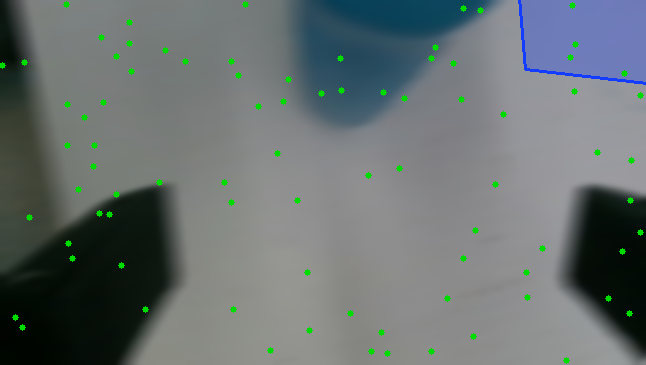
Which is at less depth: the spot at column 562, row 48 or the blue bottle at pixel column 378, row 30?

The blue bottle at pixel column 378, row 30.

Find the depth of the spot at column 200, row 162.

23.2 centimetres.

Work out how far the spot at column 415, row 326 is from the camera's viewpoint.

23.6 centimetres.

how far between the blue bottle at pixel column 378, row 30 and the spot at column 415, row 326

19.5 centimetres.

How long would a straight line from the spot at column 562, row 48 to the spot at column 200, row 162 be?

20.8 centimetres.

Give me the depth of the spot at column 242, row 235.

23.3 centimetres.

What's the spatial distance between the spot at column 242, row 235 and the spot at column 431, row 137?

11.6 centimetres.

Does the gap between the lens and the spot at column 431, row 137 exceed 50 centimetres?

No.

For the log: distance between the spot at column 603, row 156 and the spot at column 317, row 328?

18.5 centimetres.

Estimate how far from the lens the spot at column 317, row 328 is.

23.5 centimetres.

